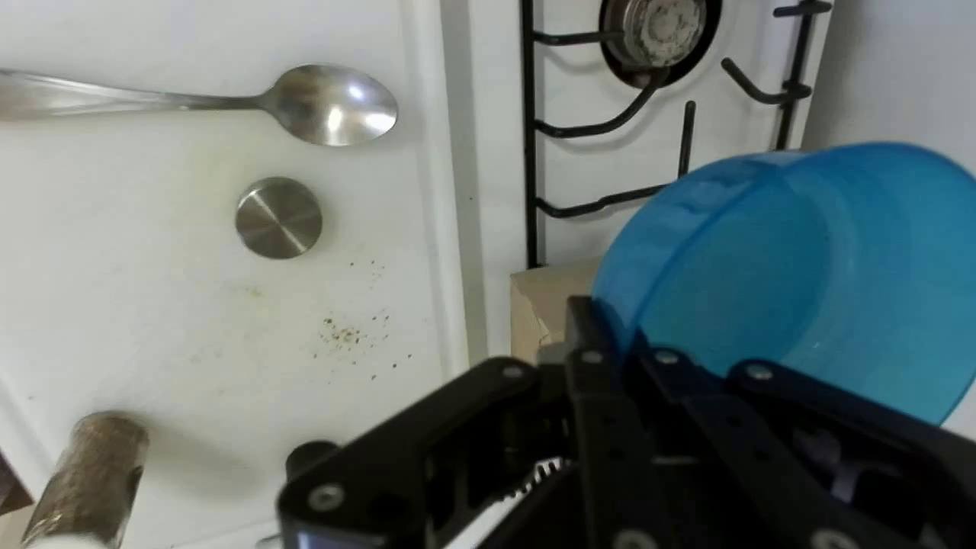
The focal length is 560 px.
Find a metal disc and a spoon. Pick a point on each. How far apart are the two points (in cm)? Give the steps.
Metal disc: pixel (280, 217), depth ~ 30.2 cm
Spoon: pixel (202, 103), depth ~ 27.4 cm
Difference in the image plane ~ 6.0 cm
Depth difference = 30.2 - 27.4 = 2.8 cm
Distance = sqrt(difference in the image plane**2 + depth difference**2) = sqrt(6.0**2 + 2.8**2) = 6.6 cm
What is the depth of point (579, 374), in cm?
11.7
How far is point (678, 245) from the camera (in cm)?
13.4
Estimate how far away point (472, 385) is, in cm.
11.4
